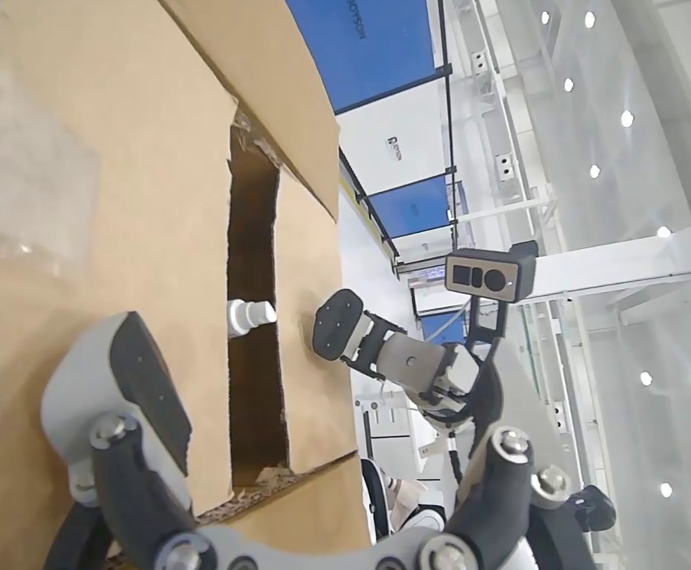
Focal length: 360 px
Of the spot at <322, 286> and the spot at <508, 194>, the lower depth value goes to the spot at <322, 286>.
The camera is separated from the spot at <402, 110> by 3.3 metres.
The spot at <386, 104> has a depth from the camera of 3.2 metres.
The camera is separated from the spot at <490, 179> by 5.4 metres.
The estimated distance from the spot at <386, 104> to the spot at <322, 286> is 3.3 metres.
Relative to the camera, the spot at <356, 278> sits at a depth of 4.1 metres.
The distance separating the spot at <402, 110> and the spot at <175, 321> is roughly 3.6 metres.
